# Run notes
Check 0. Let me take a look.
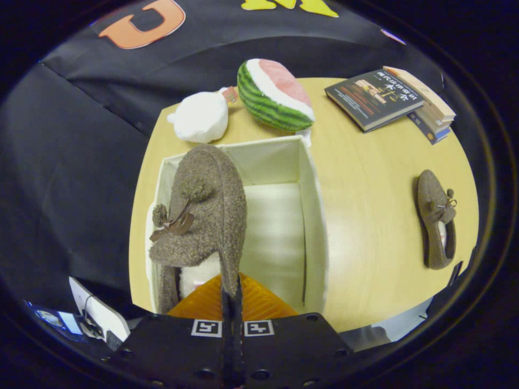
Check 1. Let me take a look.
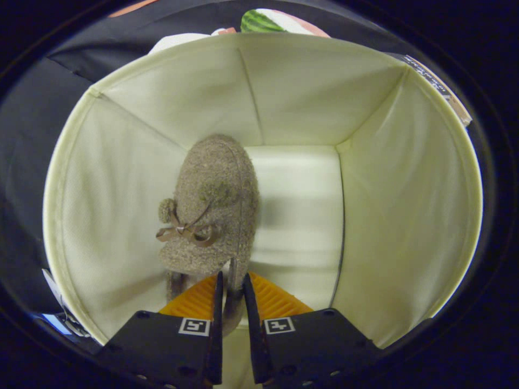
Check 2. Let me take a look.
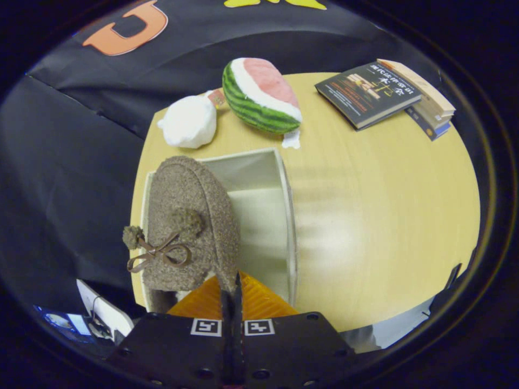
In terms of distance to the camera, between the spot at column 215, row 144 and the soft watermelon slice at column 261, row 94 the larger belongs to the spot at column 215, row 144.
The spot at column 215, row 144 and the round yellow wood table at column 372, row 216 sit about 0.411 m from each other.
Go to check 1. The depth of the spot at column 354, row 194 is 0.157 m.
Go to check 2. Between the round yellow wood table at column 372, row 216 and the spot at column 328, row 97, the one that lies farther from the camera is the spot at column 328, row 97.
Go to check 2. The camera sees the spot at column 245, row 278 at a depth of 0.127 m.
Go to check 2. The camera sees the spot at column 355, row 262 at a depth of 0.266 m.
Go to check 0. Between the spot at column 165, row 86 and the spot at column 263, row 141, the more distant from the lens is the spot at column 165, row 86.
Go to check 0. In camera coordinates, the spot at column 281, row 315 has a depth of 0.075 m.
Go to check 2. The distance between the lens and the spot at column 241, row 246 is 0.310 m.
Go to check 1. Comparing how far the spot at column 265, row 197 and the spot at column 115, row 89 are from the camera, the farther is the spot at column 265, row 197.
